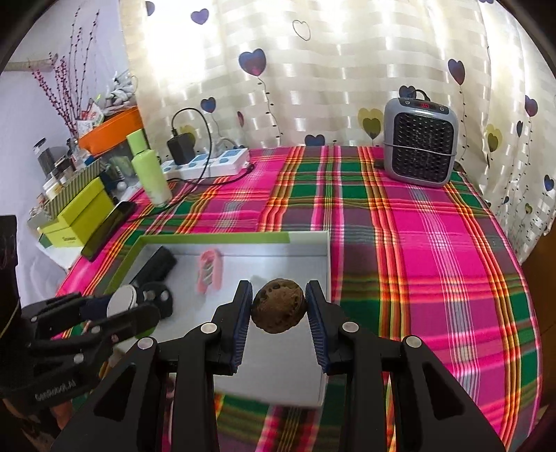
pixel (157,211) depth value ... 35.8 cm
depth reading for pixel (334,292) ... 18.5 cm
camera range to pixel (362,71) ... 32.4 cm
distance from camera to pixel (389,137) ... 25.6 cm
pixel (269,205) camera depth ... 30.0 cm
